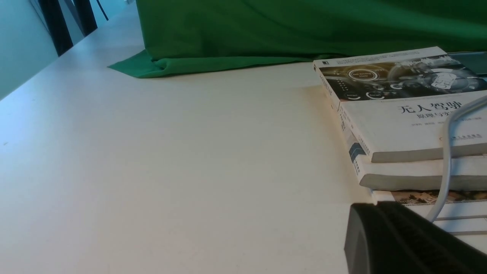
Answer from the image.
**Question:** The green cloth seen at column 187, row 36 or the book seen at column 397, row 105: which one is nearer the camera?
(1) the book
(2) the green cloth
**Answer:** 1

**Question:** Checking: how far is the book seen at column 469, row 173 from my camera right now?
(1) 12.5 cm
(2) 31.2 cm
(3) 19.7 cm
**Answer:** 2

